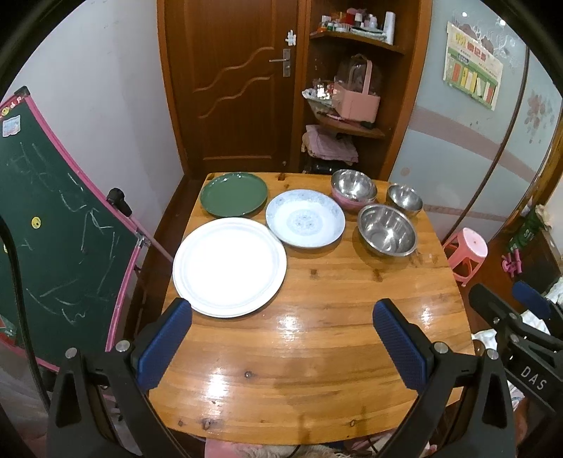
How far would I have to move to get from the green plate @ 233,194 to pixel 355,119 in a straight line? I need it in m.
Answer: roughly 0.710 metres
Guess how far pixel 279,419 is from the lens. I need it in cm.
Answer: About 25.3 centimetres from the camera.
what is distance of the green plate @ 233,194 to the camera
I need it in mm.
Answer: I'd say 559 millimetres.
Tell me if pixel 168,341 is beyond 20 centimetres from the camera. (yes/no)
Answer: No.
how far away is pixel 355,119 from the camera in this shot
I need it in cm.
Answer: About 85.3 centimetres from the camera.
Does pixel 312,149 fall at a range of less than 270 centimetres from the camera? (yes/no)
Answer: Yes.
